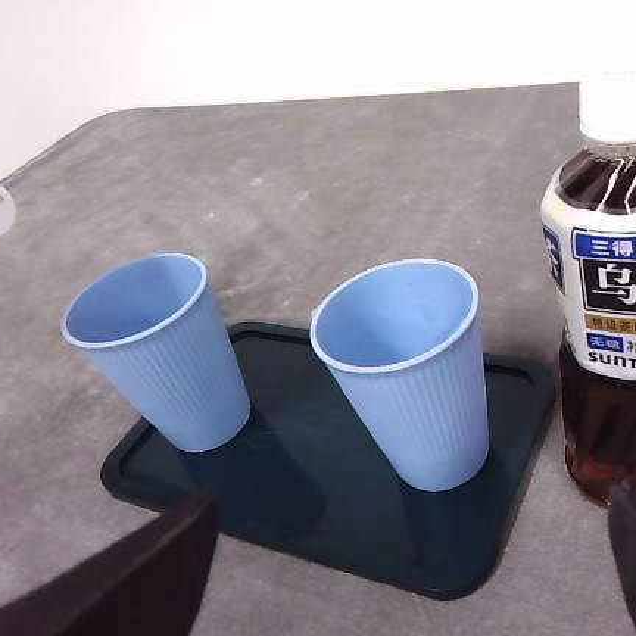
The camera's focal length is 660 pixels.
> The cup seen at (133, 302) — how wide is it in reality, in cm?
7.5 cm or so.
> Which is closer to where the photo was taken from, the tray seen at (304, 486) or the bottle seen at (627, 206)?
The closer one is the bottle.
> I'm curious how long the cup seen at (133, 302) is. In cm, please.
Around 12.1 cm long.
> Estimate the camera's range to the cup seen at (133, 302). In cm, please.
Close to 41.2 cm.
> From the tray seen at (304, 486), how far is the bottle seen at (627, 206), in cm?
Straight line: 24.9 cm.
